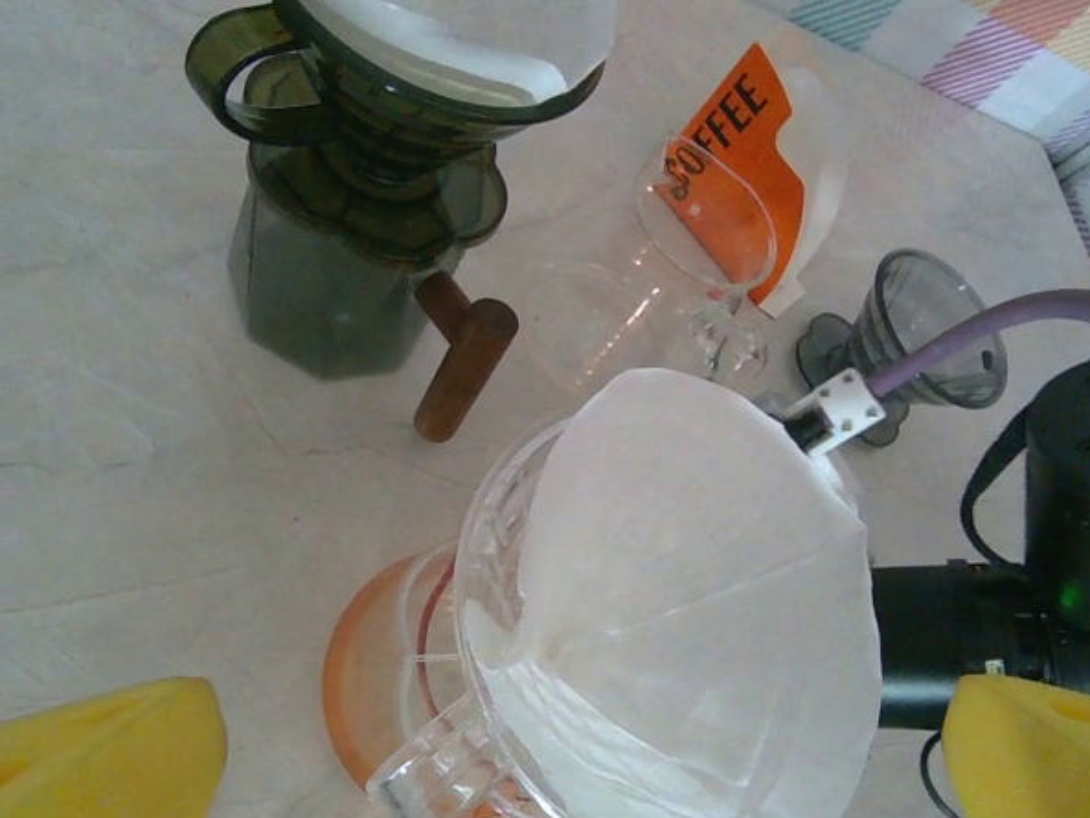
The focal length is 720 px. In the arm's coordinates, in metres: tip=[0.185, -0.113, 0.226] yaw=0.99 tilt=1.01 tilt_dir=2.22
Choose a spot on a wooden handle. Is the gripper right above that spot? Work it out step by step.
Wooden handle: pixel (462, 368)
Where the gripper would land: (310, 776)
Gap right in the image ≈ 0.023 m
Gap up in the image ≈ 0.140 m
Image right, in the arm's axes = (cos(yaw), sin(yaw)) = (cos(0.99), sin(0.99)) = (0.549, 0.836)
Image up, in the arm's axes = (-sin(yaw), cos(yaw)) = (-0.836, 0.549)
Move = gap right × image right + gap up × image up = 0.023 × (0.549, 0.836) + 0.140 × (-0.836, 0.549) = (-0.104, 0.096) m
Target = tip + move = (0.185, -0.113) + (-0.104, 0.096) = (0.081, -0.017) m
Length of the move = √((-0.104)² + 0.096²) = 0.142 m
Lined up (within 0.02 m)? 0.142 ≥ 0.02, so no
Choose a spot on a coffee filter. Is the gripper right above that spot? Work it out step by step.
Coffee filter: pixel (699, 572)
Where the gripper would land: (310, 776)
Gap right in the image ≈ 0.047 m
Gap up in the image ≈ 0.034 m
Image right, in the arm's axes = (cos(yaw), sin(yaw)) = (cos(0.99), sin(0.99)) = (0.549, 0.836)
Image up, in the arm's axes = (-sin(yaw), cos(yaw)) = (-0.836, 0.549)
Move = gap right × image right + gap up × image up = 0.047 × (0.549, 0.836) + 0.034 × (-0.836, 0.549) = (-0.003, 0.058) m
Target = tip + move = (0.185, -0.113) + (-0.003, 0.058) = (0.182, -0.055) m
Length of the move = √((-0.003)² + 0.058²) = 0.058 m
Lined up (within 0.02 m)? 0.058 ≥ 0.02, so no
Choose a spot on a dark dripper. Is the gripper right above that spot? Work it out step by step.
Dark dripper: pixel (225, 45)
Where the gripper would land: (310, 776)
Gap right in the image ≈ -0.071 m
Gap up in the image ≈ 0.159 m
Image right, in the arm's axes = (cos(yaw), sin(yaw)) = (cos(0.99), sin(0.99)) = (0.549, 0.836)
Image up, in the arm's axes = (-sin(yaw), cos(yaw)) = (-0.836, 0.549)
Move = gap right × image right + gap up × image up = -0.071 × (0.549, 0.836) + 0.159 × (-0.836, 0.549) = (-0.172, 0.028) m
Target = tip + move = (0.185, -0.113) + (-0.172, 0.028) = (0.013, -0.085) m
Length of the move = √((-0.172)² + 0.028²) = 0.174 m
Lined up (within 0.02 m)? 0.174 ≥ 0.02, so no
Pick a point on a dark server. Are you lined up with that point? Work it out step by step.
Dark server: pixel (315, 276)
Where the gripper would land: (310, 776)
Gap right in the image ≈ -0.035 m
Gap up in the image ≈ 0.163 m
Image right, in the arm's axes = (cos(yaw), sin(yaw)) = (cos(0.99), sin(0.99)) = (0.549, 0.836)
Image up, in the arm's axes = (-sin(yaw), cos(yaw)) = (-0.836, 0.549)
Move = gap right × image right + gap up × image up = -0.035 × (0.549, 0.836) + 0.163 × (-0.836, 0.549) = (-0.155, 0.060) m
Target = tip + move = (0.185, -0.113) + (-0.155, 0.060) = (0.030, -0.053) m
Length of the move = √((-0.155)² + 0.060²) = 0.166 m
Lined up (within 0.02 m)? 0.166 ≥ 0.02, so no
